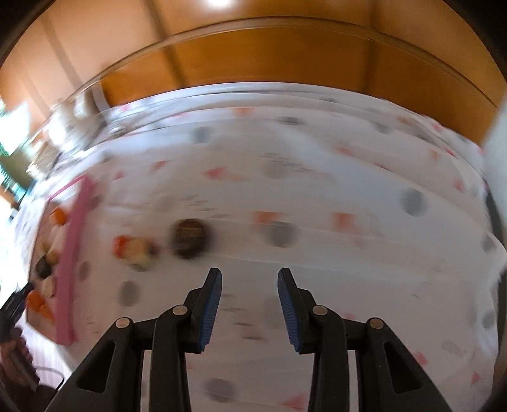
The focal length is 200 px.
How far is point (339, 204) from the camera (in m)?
0.205
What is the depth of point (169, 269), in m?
0.196
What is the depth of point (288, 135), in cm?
24.6
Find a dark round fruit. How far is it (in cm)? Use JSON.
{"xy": [190, 236], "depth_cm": 18.8}
